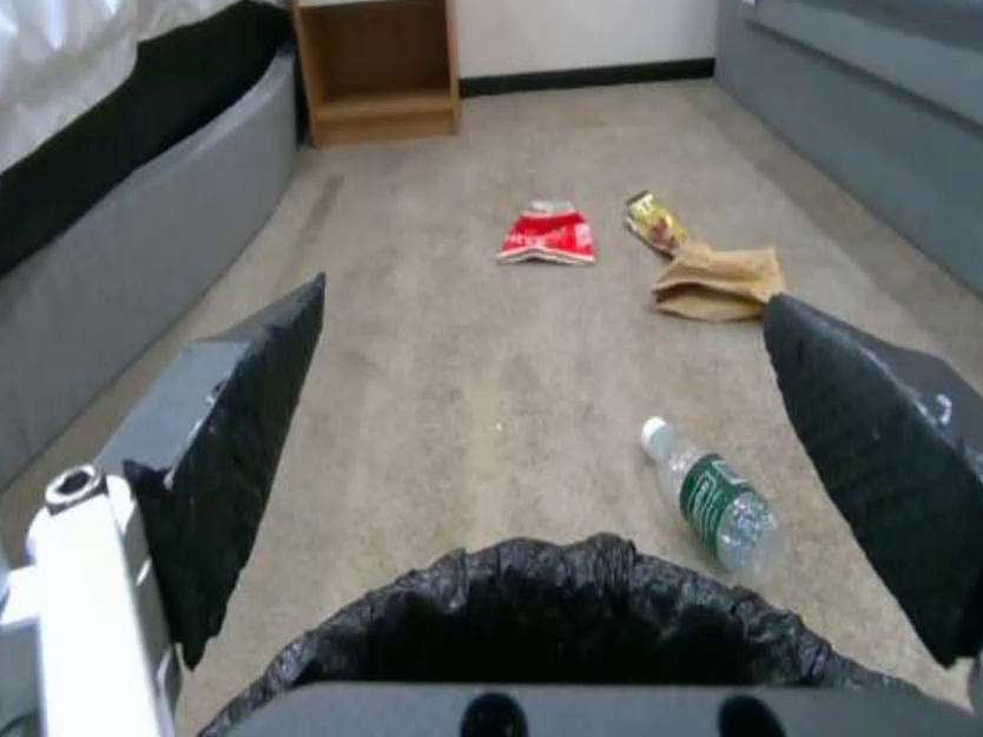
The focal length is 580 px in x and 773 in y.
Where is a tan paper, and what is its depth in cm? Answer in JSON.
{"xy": [710, 284], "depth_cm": 83.2}
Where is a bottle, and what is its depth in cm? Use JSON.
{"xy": [730, 514], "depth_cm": 50.8}
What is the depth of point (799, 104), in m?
1.287
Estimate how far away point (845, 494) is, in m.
0.107
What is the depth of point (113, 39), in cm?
70.4
